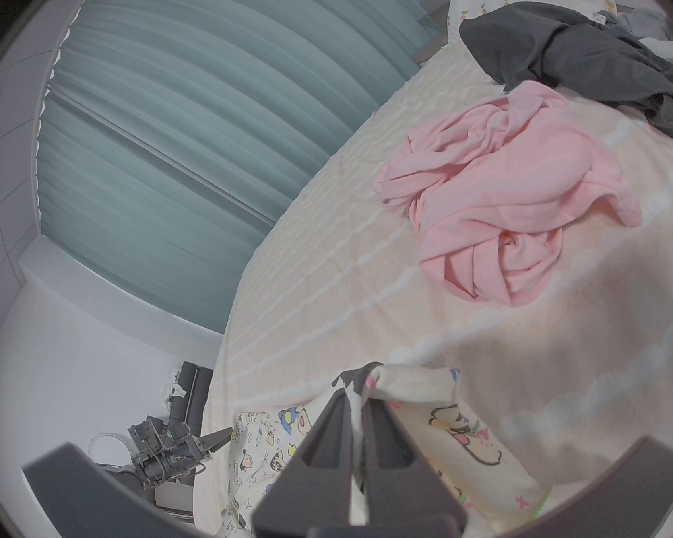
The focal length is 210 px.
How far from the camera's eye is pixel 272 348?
1.343ft

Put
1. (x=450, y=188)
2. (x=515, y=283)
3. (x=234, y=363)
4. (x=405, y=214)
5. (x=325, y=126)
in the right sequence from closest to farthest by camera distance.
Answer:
(x=515, y=283), (x=450, y=188), (x=405, y=214), (x=234, y=363), (x=325, y=126)

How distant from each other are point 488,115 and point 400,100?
633 millimetres

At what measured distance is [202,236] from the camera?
139.7 cm

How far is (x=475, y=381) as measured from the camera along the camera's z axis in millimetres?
113

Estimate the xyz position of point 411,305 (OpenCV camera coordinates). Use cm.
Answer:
(7.2, 3.5, 19.1)

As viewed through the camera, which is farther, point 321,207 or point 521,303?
point 321,207

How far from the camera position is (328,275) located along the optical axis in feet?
1.19

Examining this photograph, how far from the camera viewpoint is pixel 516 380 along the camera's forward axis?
0.09 m

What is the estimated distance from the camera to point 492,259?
0.10 m

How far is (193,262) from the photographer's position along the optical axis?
153.3cm

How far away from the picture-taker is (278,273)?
0.63 meters

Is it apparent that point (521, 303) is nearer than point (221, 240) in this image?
Yes

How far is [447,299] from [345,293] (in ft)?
0.51

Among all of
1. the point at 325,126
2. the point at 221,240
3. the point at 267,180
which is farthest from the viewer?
the point at 221,240

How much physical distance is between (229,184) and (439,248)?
1399 millimetres

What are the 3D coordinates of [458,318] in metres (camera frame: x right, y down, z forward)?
(0.097, 0.039, 0.147)

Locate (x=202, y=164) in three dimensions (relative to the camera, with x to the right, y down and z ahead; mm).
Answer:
(-821, -637, 1081)

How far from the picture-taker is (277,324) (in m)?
0.45

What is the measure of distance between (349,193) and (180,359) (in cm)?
234.7

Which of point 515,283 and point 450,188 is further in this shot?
point 450,188

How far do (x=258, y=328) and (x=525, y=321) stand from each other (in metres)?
0.58

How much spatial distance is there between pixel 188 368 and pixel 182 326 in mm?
458
